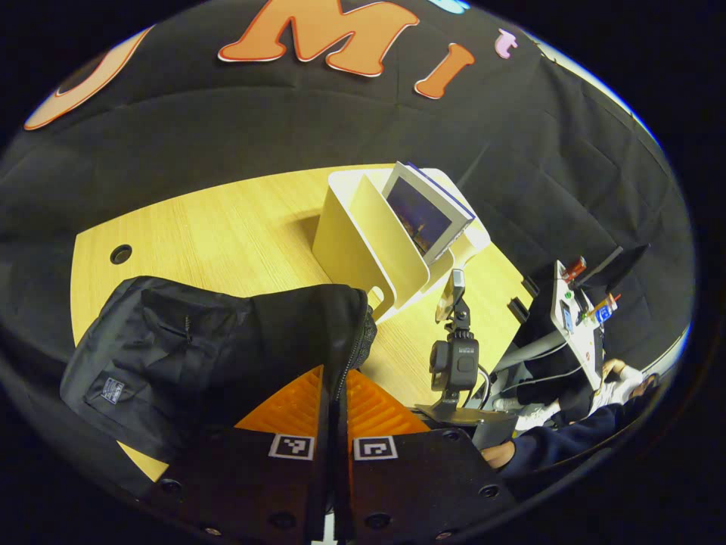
Find the depth of the surface at (293, 271). [cm]
Answer:
The camera is 45.6 cm from the surface at (293, 271).
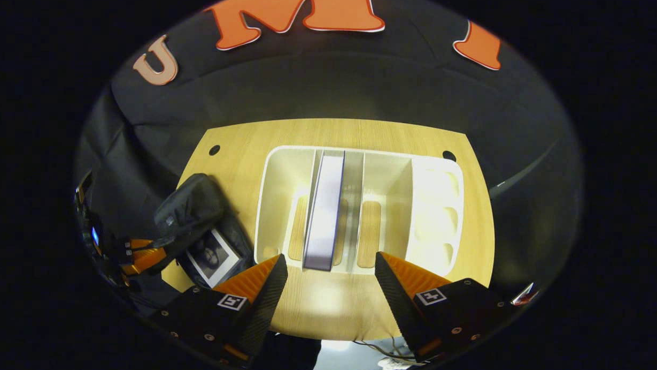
Find the depth of the surface at (270, 148). [cm]
Answer:
The camera is 52.2 cm from the surface at (270, 148).
